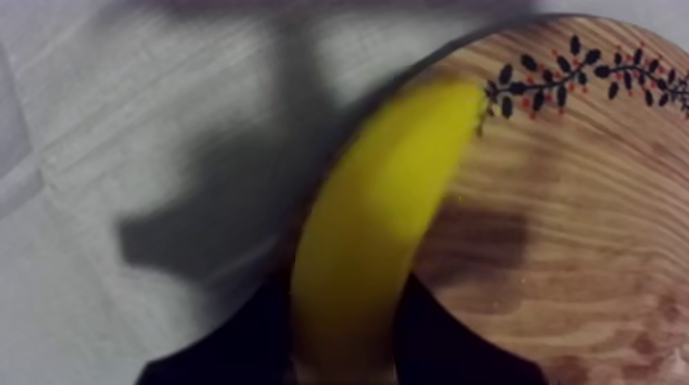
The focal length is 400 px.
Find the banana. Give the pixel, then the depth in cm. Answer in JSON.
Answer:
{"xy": [381, 220], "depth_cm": 9.9}

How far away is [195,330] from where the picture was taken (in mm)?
145

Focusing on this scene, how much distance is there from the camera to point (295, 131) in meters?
0.131

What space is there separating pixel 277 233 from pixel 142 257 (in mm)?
56

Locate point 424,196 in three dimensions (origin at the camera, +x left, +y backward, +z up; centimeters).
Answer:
(-1.8, -10.2, 0.0)

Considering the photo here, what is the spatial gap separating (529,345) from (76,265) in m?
0.200

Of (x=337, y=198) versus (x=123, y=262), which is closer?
(x=337, y=198)

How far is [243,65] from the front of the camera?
0.411 feet

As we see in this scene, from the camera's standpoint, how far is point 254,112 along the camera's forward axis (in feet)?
0.423

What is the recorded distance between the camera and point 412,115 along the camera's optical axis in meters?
0.104

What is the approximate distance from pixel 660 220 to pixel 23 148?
287 mm

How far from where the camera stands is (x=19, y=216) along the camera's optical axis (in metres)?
0.129

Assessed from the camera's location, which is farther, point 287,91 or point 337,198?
point 287,91

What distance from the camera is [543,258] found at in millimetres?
148

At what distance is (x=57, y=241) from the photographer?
5.24 inches

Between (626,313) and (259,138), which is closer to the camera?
(259,138)

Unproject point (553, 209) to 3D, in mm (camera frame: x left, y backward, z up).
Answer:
(-77, -142, -6)
